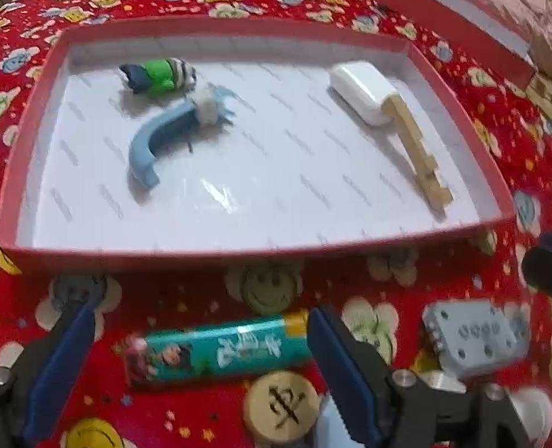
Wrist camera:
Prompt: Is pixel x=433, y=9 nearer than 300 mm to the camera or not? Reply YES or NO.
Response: NO

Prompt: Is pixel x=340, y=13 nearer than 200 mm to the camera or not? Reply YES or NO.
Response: NO

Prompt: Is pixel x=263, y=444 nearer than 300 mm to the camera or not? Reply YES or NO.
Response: YES

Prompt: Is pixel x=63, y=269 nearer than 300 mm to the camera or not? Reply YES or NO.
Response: YES

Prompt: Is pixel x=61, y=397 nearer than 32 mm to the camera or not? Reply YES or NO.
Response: NO

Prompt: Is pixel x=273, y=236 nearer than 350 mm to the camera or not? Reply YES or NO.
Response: YES

